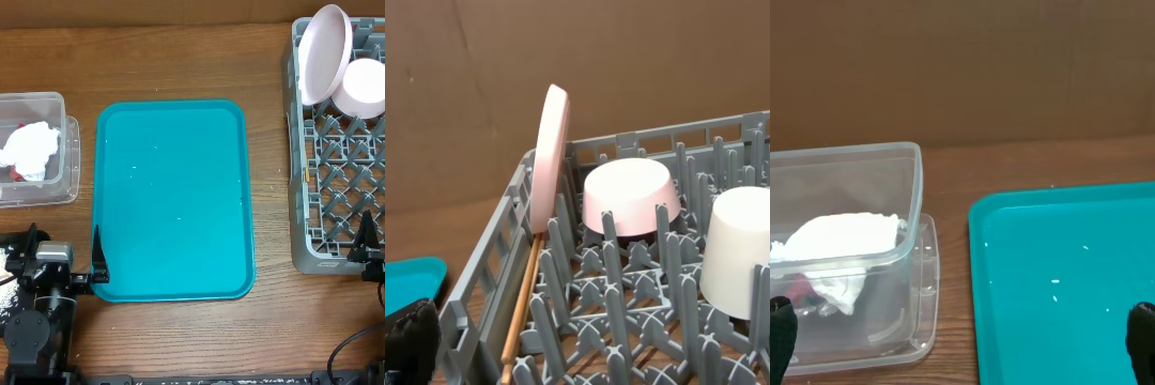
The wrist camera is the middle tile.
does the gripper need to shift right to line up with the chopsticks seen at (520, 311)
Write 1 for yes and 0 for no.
0
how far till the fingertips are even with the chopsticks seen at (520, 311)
6.5 in
